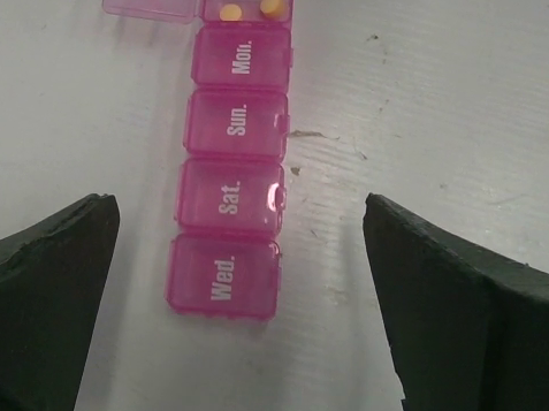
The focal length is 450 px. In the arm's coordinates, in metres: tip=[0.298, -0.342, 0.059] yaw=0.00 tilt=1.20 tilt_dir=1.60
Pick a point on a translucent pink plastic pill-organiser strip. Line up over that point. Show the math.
Translucent pink plastic pill-organiser strip: at (230, 204)
Going straight down, the gripper lands at: (241, 215)
Gap right in the image ~ -0.004 m
Gap up in the image ~ 0.004 m
Image right, in the arm's axes = (cos(yaw), sin(yaw)) = (cos(0.00), sin(0.00)) = (1.000, 0.000)
Image up, in the arm's axes = (-sin(yaw), cos(yaw)) = (0.000, 1.000)
Move = gap right * image right + gap up * image up = -0.004 * (1.000, 0.000) + 0.004 * (0.000, 1.000) = (-0.004, 0.004) m
New position = tip + move = (0.298, -0.342) + (-0.004, 0.004) = (0.294, -0.338) m
Length of the move = sqrt((-0.004)**2 + 0.004**2) = 0.006 m
Already lined up (within 0.02 m)? 0.006 < 0.02, so yes
